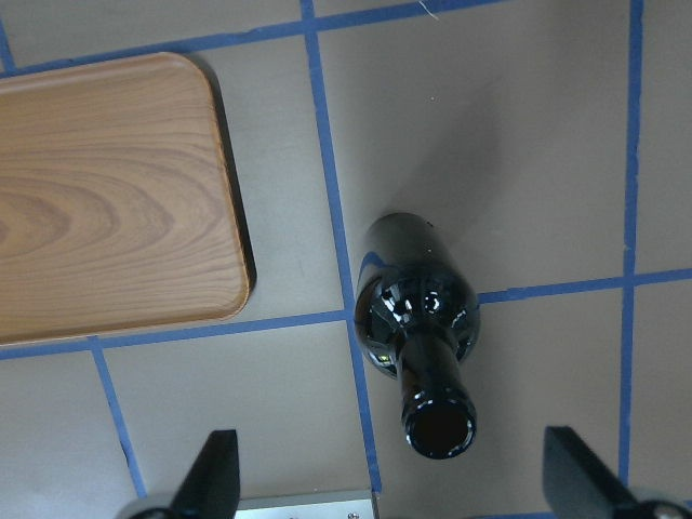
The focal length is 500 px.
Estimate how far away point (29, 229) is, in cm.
43.5
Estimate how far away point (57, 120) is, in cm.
40.7
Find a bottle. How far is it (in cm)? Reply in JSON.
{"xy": [416, 307], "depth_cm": 26.4}
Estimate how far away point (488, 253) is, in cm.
42.8
